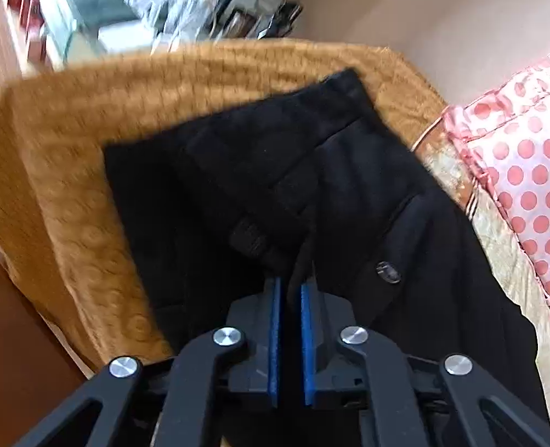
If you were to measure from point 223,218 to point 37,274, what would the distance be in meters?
0.252

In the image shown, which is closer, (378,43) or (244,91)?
(244,91)

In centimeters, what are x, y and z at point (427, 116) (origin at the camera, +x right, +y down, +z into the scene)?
(20.8, -14.3, 40.9)

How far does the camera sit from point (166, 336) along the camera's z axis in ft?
0.383

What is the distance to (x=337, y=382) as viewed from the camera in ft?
0.234

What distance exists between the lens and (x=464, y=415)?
2.03 inches

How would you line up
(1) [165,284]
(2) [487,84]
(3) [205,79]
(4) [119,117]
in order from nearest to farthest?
(1) [165,284], (4) [119,117], (3) [205,79], (2) [487,84]

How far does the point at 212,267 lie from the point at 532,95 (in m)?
0.545

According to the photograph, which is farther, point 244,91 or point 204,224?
point 244,91

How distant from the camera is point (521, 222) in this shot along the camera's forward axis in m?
0.415

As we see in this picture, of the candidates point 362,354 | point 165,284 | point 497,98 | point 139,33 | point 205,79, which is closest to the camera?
point 362,354

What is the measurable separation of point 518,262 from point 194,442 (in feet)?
1.626

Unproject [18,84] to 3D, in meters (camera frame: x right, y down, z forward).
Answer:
(-0.131, -0.064, 0.122)

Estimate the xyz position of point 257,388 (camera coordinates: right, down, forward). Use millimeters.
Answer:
(-4, 37, 69)

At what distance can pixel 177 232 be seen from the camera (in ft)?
0.419

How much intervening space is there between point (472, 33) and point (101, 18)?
0.728m

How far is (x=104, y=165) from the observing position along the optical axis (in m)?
0.125

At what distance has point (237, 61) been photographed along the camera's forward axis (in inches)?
8.64

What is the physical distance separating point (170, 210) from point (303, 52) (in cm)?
22.9

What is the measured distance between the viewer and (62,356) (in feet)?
1.129

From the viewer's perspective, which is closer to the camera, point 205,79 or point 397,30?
point 205,79

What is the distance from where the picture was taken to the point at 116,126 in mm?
145

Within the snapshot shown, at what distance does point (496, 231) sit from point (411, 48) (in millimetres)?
382
